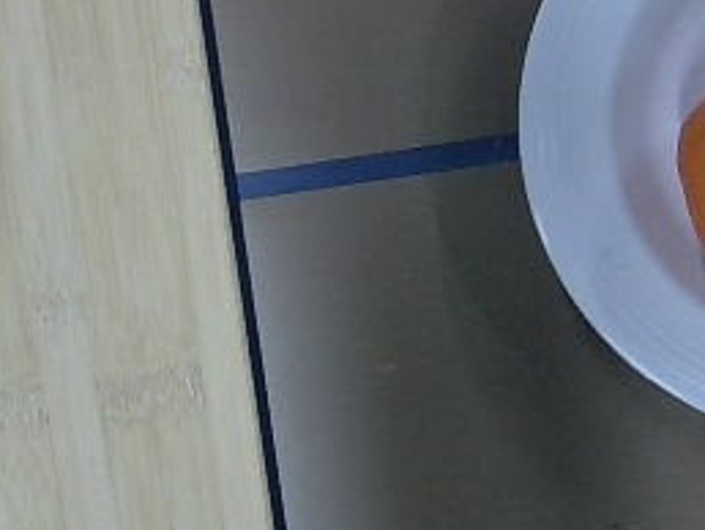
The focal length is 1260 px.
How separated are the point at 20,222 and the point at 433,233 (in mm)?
148

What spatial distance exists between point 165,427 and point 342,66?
145 mm

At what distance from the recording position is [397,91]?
1.492 ft

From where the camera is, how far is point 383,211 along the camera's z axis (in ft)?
1.511

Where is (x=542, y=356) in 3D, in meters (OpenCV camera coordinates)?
(0.070, 0.033, 0.470)

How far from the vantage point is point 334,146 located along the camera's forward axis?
45.7 cm

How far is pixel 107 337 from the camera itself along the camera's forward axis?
17.86 inches

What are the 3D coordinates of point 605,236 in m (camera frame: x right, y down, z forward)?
(0.087, -0.010, 0.440)

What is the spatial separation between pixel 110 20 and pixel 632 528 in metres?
0.267

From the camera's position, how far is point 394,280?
1.523 ft

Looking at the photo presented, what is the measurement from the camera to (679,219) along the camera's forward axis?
17.90 inches

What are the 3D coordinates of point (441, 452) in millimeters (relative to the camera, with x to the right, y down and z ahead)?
(33, 69, 474)

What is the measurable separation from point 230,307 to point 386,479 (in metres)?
0.088

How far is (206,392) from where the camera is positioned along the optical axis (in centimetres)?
45.8

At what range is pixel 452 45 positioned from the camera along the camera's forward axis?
45.3 cm

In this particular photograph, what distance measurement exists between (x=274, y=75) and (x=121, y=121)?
2.25 inches

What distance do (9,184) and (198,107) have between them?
7.2 cm

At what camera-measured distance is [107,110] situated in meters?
0.443

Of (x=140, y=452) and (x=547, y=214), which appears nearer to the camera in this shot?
(x=547, y=214)
